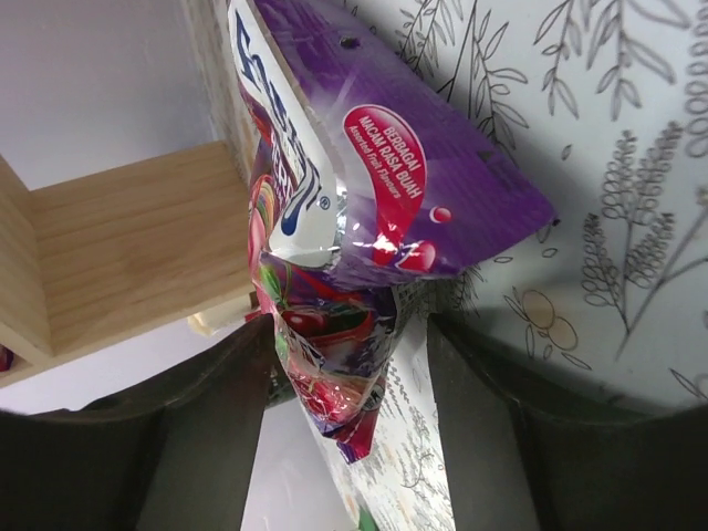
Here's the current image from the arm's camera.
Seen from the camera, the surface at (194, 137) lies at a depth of 58.3 centimetres.
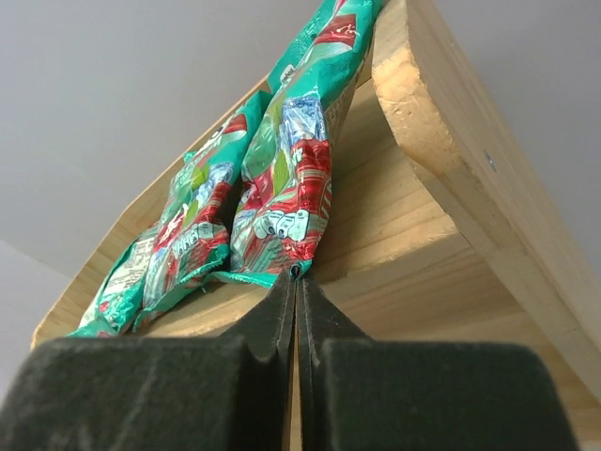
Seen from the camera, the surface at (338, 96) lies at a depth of 15.4 centimetres.
